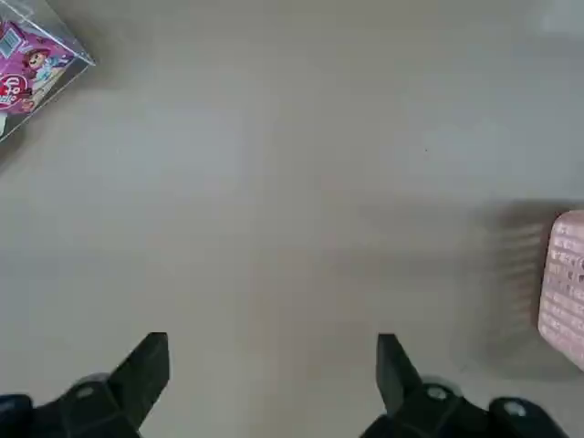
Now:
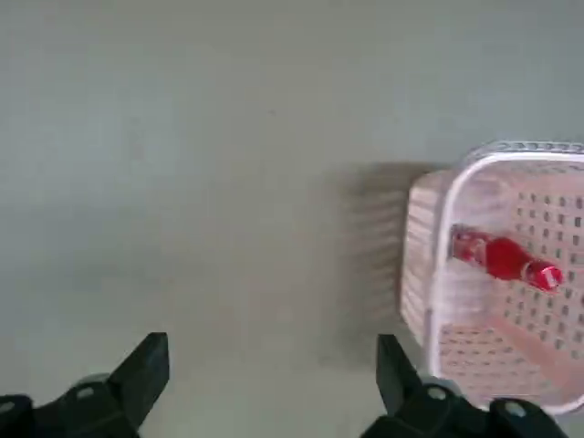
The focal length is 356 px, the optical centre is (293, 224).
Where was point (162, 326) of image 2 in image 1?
[329, 337]
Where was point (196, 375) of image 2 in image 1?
[354, 381]
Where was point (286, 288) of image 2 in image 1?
[438, 306]
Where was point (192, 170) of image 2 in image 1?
[367, 204]
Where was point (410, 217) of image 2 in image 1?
[553, 247]
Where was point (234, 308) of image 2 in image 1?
[393, 323]
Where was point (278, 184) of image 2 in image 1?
[438, 217]
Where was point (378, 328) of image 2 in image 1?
[514, 343]
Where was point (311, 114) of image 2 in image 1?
[470, 159]
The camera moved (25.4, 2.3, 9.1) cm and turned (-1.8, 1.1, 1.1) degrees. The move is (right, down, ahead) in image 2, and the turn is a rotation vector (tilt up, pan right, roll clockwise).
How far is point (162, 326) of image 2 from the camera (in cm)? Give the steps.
Match in image 1: (329, 337)
Lens distortion: small
Corrected for the turn = (329, 337) rotated by (1.8, -1.1, -1.1) degrees = (324, 324)
Parallax in x = 324 - 162 = 162 px
Pixels from centre = 324 - 293 = 31 px
Depth = (focal length × move right - pixels from centre × move ahead) / parallax = (356 × 25.4 - 31 × 9.1) / 162 = (9042.4 - 282.1) / 162 = 8760.3 / 162 = 54.1 cm
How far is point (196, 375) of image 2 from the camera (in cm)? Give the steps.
Match in image 1: (354, 381)
Lens distortion: small
Corrected for the turn = (354, 381) rotated by (1.8, -1.1, -1.1) degrees = (349, 366)
Parallax in x = 349 - 196 = 153 px
Pixels from centre = 349 - 293 = 56 px
Depth = (focal length × move right - pixels from centre × move ahead) / parallax = (356 × 25.4 - 56 × 9.1) / 153 = (9042.4 - 509.6) / 153 = 8532.8 / 153 = 55.8 cm
